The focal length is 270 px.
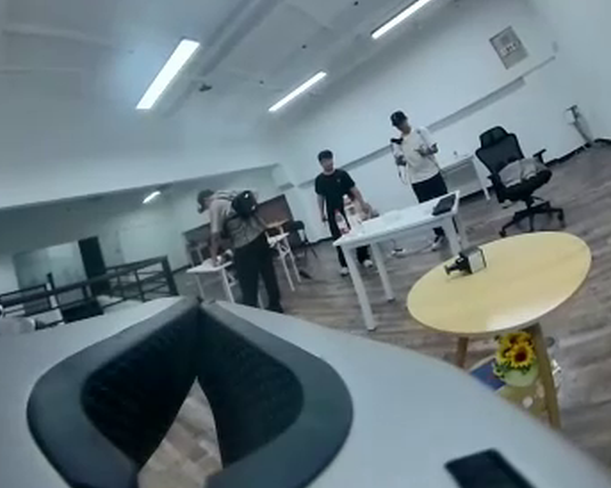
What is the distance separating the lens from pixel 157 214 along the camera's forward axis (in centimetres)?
932.4

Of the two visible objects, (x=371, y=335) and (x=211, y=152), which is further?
(x=211, y=152)

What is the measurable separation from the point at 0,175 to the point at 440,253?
6.126 metres

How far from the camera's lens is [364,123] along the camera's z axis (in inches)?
233.63

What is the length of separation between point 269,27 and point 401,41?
306.9 centimetres

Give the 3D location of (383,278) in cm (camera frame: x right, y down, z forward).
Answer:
(80.6, 36.6, 302.4)

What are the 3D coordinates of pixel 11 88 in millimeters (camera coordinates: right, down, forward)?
(-4174, -2062, 1880)

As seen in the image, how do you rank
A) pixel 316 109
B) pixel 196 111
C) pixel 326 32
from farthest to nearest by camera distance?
pixel 316 109 → pixel 196 111 → pixel 326 32

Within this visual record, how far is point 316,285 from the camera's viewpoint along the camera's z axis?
439.4 centimetres

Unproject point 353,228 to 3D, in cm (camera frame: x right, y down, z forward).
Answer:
(40.6, -12.0, 242.8)

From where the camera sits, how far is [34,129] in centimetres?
238.5

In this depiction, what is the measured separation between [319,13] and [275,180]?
189.49 inches

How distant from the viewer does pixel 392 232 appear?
2.181m

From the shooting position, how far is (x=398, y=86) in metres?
5.253

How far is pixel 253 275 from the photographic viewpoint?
3328mm

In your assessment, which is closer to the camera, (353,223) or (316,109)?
(353,223)

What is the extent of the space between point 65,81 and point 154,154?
2.079 metres

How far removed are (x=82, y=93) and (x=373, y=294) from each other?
5.250 metres

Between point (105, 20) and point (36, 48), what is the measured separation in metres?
1.084

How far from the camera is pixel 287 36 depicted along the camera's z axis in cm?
374.6

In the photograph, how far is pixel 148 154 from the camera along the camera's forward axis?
408.1 centimetres

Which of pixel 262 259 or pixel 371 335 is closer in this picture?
pixel 371 335

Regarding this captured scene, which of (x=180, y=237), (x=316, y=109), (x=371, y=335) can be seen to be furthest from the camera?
(x=180, y=237)
